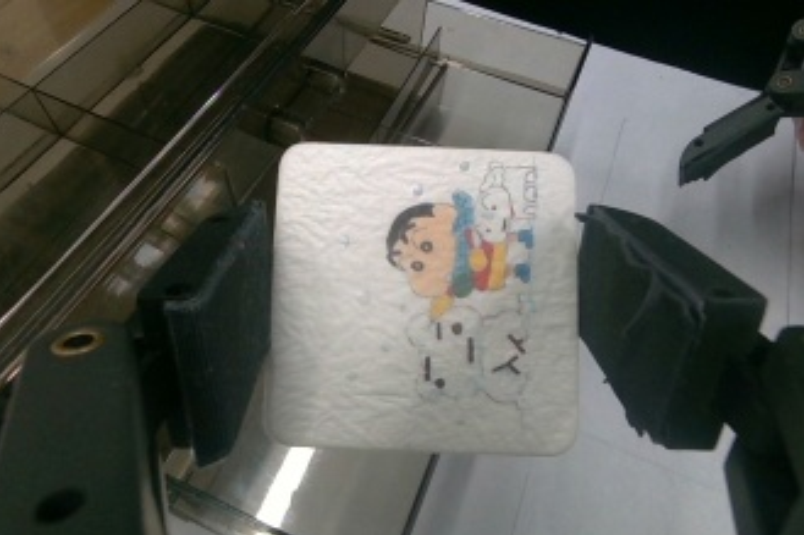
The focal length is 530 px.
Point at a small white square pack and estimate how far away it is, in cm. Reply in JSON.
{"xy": [426, 348], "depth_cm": 9.2}
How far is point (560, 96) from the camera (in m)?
0.251
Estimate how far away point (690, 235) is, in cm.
26.5
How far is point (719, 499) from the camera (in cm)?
20.2
